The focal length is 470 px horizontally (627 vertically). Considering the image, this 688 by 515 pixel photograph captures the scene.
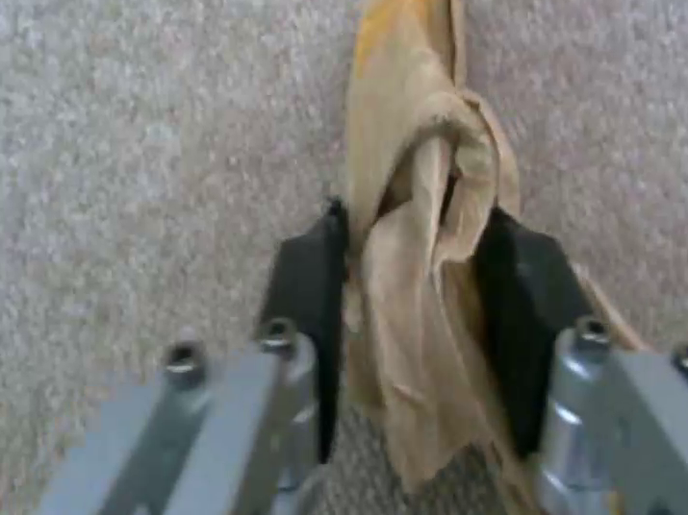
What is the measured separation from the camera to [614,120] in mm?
144

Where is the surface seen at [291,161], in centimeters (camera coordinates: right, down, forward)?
(-1.7, -2.3, 14.8)

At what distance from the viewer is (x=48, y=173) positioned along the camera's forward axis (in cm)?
15.0

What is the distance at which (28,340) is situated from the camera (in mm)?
142

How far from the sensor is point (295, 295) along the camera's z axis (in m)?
0.095

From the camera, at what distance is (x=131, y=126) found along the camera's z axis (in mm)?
152

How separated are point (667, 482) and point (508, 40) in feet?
0.385

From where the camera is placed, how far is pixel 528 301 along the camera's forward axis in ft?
0.300

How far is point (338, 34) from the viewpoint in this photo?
15.5 centimetres

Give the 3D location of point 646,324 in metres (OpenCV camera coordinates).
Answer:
(0.090, 0.015, 0.135)

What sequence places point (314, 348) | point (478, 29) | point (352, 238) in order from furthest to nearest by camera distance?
point (478, 29) → point (352, 238) → point (314, 348)

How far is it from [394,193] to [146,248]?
0.080 meters

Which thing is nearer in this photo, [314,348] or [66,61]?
[314,348]

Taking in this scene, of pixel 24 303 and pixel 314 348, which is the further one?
pixel 24 303

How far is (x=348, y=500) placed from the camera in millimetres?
135

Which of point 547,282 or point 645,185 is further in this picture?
point 645,185

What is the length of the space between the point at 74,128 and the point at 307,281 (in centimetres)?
10.2

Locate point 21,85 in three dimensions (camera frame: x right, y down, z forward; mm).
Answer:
(-105, -42, 155)

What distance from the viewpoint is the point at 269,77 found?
153 millimetres

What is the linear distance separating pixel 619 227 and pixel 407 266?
7.7cm

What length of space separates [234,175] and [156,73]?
38mm

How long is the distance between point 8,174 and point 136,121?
1.63 inches

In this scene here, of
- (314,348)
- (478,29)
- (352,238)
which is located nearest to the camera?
(314,348)
